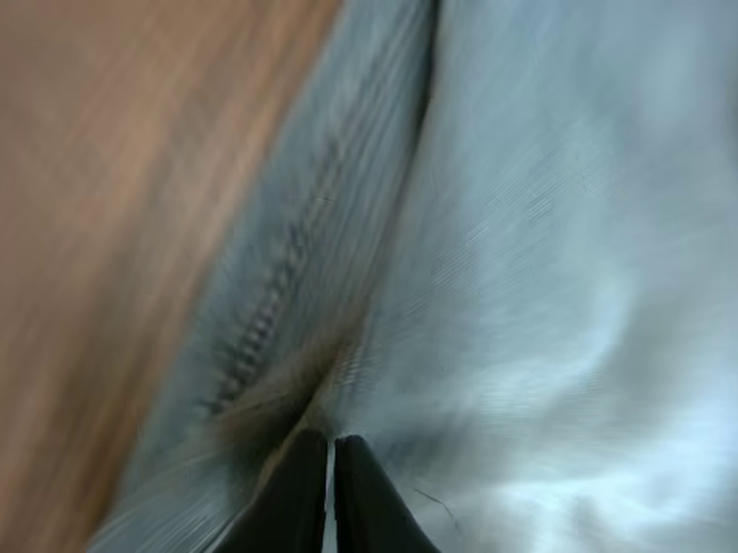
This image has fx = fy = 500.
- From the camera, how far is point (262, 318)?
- 14.8 centimetres
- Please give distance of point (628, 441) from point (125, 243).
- 16.4 centimetres
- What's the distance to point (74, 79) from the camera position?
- 14.7 centimetres
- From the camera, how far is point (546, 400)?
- 15.6 centimetres
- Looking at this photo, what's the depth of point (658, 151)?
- 16.7 centimetres
